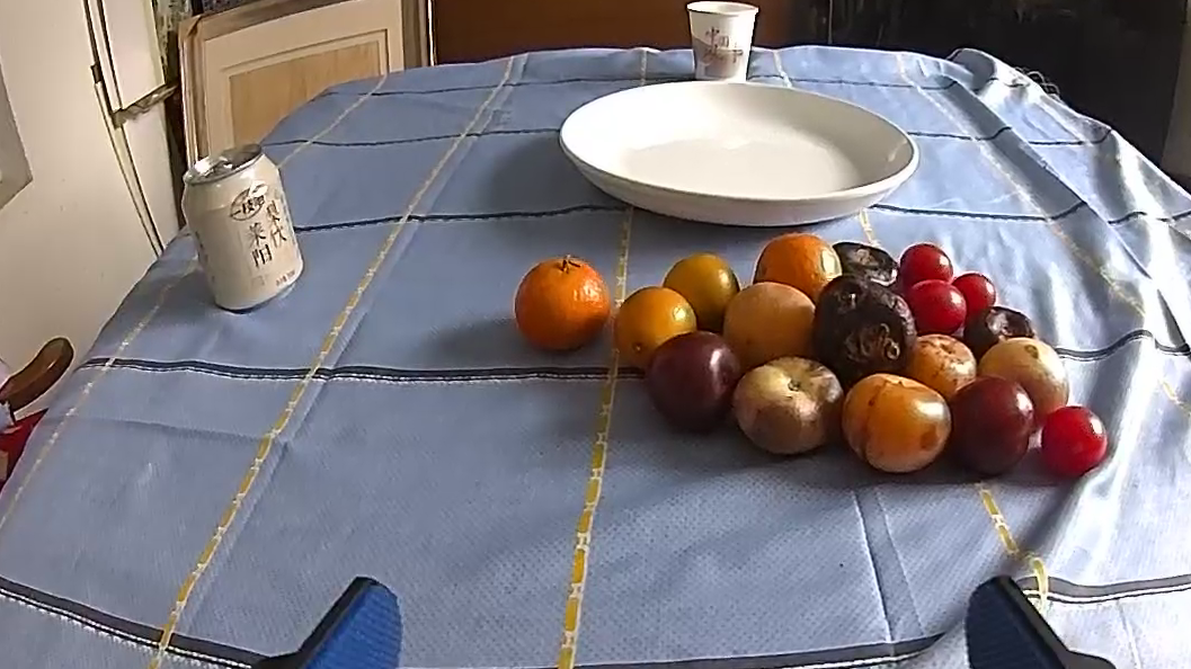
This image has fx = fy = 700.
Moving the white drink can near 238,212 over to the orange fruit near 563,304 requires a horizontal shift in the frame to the right.
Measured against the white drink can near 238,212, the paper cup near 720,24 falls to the right in the image.
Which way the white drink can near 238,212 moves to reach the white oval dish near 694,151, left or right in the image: right.
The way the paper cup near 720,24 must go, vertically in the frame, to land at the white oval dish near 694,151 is down.
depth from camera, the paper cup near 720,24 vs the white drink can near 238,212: farther
